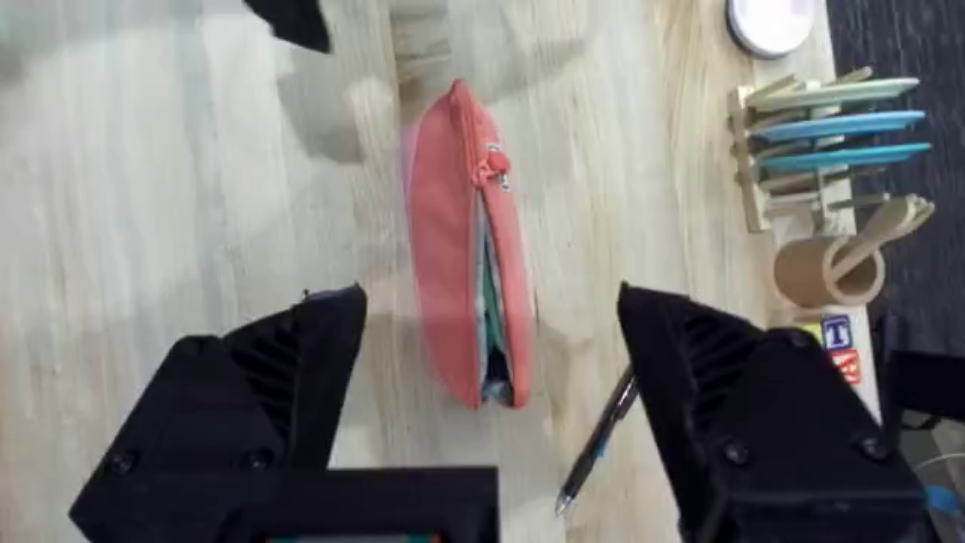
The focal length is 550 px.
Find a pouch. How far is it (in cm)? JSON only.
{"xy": [463, 220], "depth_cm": 36.1}
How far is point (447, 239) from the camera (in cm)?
38.1
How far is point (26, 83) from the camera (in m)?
0.388
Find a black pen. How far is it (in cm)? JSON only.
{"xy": [621, 400], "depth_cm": 45.6}
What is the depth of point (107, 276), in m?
0.393
